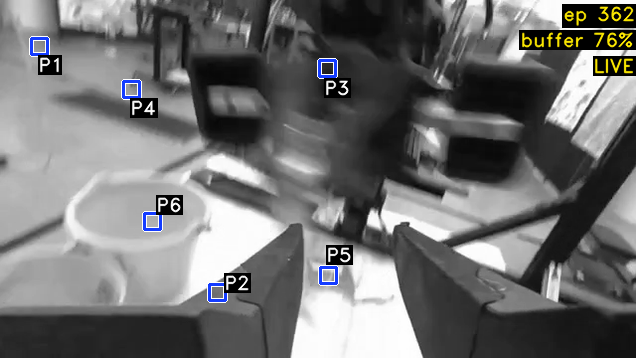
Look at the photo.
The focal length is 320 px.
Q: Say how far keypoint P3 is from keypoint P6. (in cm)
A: Around 43.7 cm.
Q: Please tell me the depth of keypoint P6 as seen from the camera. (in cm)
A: Around 49.7 cm.
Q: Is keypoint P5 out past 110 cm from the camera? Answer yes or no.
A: No.
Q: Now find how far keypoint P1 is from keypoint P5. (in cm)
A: Around 574.8 cm.
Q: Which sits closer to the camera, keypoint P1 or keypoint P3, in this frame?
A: Keypoint P3.
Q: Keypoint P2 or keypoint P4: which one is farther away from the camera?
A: Keypoint P4.
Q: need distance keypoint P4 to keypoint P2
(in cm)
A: Around 438.0 cm.
